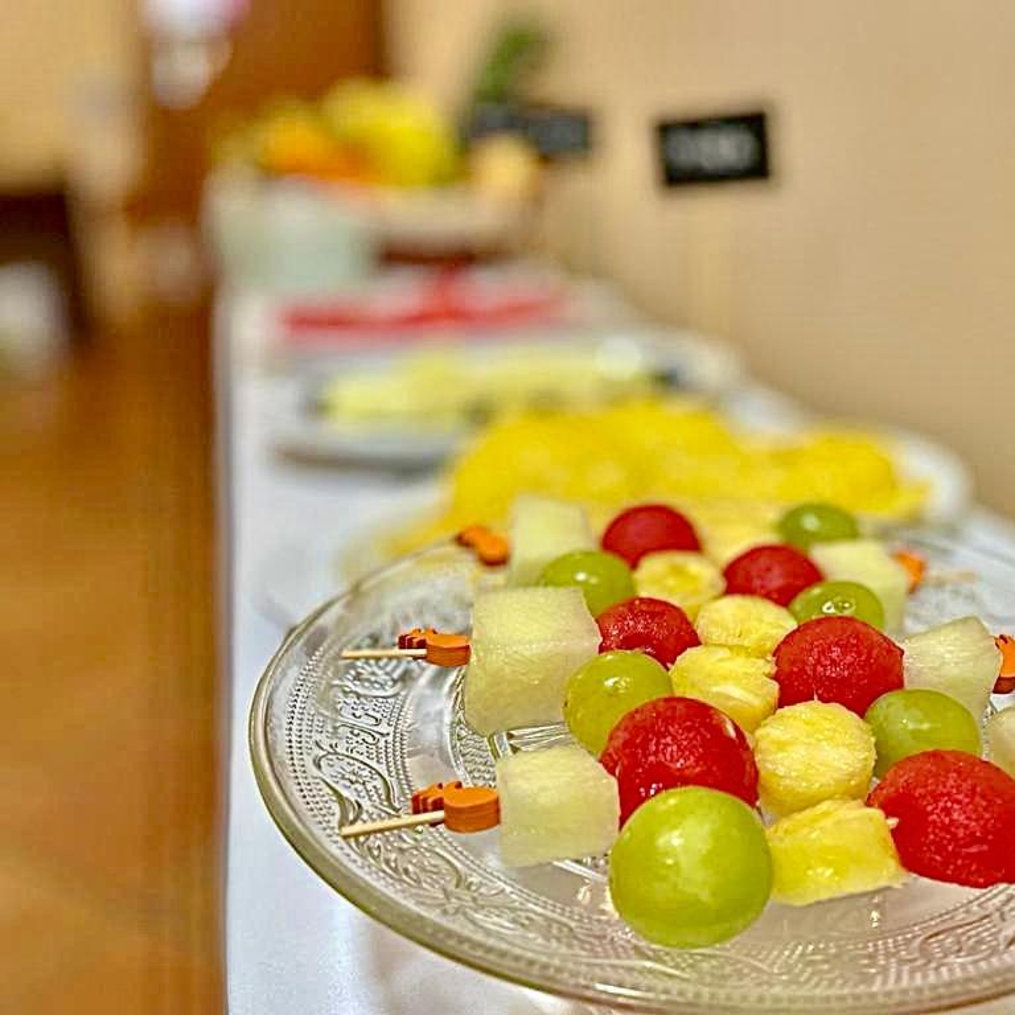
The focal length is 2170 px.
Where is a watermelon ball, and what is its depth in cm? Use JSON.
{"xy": [962, 821], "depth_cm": 31.8}
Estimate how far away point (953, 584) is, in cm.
43.5
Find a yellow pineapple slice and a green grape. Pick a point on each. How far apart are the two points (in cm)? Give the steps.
Yellow pineapple slice: at (831, 853), depth ≈ 31.6 cm
Green grape: at (690, 867), depth ≈ 30.6 cm
Difference in the image plane ≈ 2.1 cm
Depth difference = 31.6 - 30.6 = 1.0 cm
Total distance = √(difference in the image plane² + depth difference²) = √(2.1² + 1.0²) = 2.3 cm
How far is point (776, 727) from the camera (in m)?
0.339
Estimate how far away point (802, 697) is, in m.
0.353
